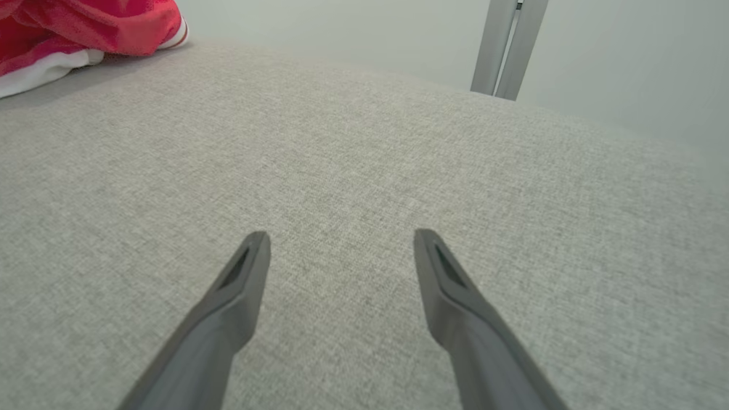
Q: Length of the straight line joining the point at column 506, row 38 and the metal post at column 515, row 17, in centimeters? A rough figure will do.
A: It's about 3cm.
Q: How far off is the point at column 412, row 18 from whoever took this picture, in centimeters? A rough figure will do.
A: It's 61cm away.
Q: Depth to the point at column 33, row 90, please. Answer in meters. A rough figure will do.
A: Around 0.27m.
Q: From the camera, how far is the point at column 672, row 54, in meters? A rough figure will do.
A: The point at column 672, row 54 sits about 0.48m away.
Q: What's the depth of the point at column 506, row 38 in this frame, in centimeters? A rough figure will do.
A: 56cm from the camera.
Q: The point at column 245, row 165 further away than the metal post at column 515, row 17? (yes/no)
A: no
